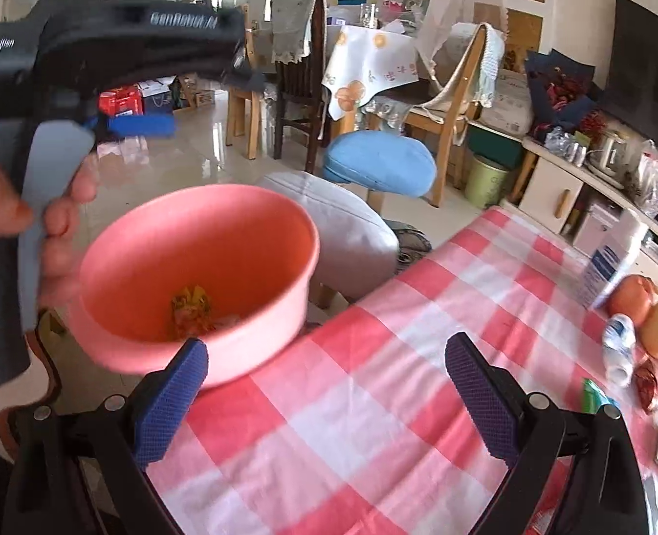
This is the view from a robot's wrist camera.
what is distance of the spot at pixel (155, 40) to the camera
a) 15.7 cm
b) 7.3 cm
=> b
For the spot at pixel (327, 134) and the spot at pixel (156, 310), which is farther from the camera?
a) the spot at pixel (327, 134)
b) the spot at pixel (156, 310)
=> a
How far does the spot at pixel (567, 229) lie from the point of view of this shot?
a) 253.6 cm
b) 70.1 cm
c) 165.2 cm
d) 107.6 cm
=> d
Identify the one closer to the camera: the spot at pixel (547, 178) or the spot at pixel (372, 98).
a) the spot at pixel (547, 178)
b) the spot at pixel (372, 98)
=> a
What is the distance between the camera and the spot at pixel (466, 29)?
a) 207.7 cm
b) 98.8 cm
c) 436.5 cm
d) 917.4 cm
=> b
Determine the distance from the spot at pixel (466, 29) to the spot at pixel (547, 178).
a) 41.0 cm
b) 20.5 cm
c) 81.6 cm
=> c
